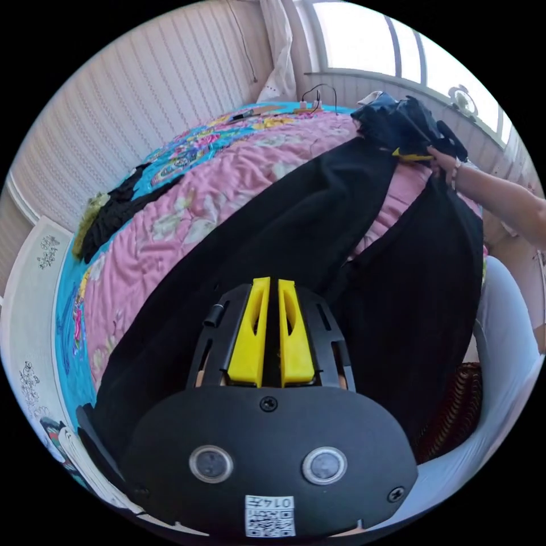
Q1. Tell me how far into the scene pixel (251, 152) sits, measured from the camera. In inches, please. Just the number.
A1. 17.5

Q2. How far off is pixel (174, 257) from whoever took this picture? In inches, please. Just the number.
A2. 12.2

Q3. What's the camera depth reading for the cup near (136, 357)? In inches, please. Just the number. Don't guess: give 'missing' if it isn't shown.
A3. missing

